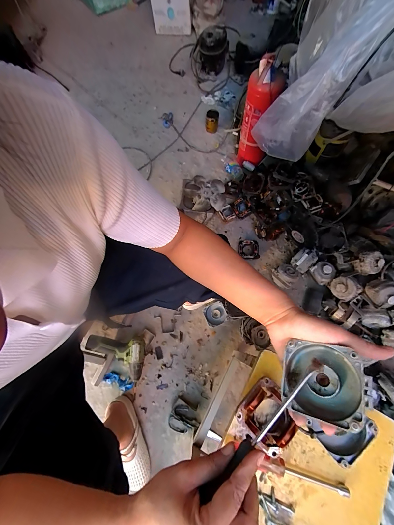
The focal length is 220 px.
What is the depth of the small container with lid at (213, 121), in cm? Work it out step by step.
Endpoints: (213, 109), (210, 133)
Actual size ≈ 12.7 cm
Size in pixels = √((213 - 210)² + (133 - 109)²) = 24 px
Depth = focal length × actual size / size in pixels = 220 × 12.7 / 24 = 116.4 cm
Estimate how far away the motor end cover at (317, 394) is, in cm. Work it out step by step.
Endpoints: (337, 346), (337, 428)
Actual size ≈ 9.9 cm
Size in pixels = 428 - 346 = 82 px
Depth = focal length × actual size / size in pixels = 220 × 9.9 / 82 = 26.6 cm
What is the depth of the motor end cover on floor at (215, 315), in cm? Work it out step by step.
Endpoints: (210, 303), (220, 325)
Actual size ≈ 9.3 cm
Size in pixels = √((220 - 210)² + (325 - 303)²) = 24 px
Depth = focal length × actual size / size in pixels = 220 × 9.3 / 24 = 85.3 cm
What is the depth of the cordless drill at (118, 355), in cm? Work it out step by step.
Endpoints: (83, 351), (145, 351)
Actual size ≈ 21.5 cm
Size in pixels = 145 - 83 = 62 px
Depth = focal length × actual size / size in pixels = 220 × 21.5 / 62 = 76.3 cm
